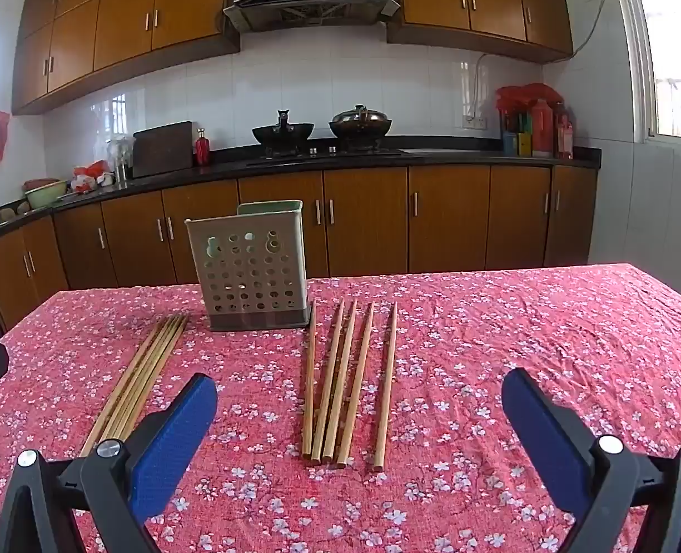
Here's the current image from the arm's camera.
The spot at (313, 364) — depth, in m? Format: JSON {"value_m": 0.341}
How much distance lies between the spot at (94, 273) and the spot at (326, 114), point to point, in m? Format: JSON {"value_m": 1.618}
Give the depth of the spot at (326, 114) relative to the camera. In m, please. Format: JSON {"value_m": 1.880}
checking depth order, the spot at (219, 427) or the spot at (94, 273) nearer the camera? Format: JSON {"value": "spot at (219, 427)"}
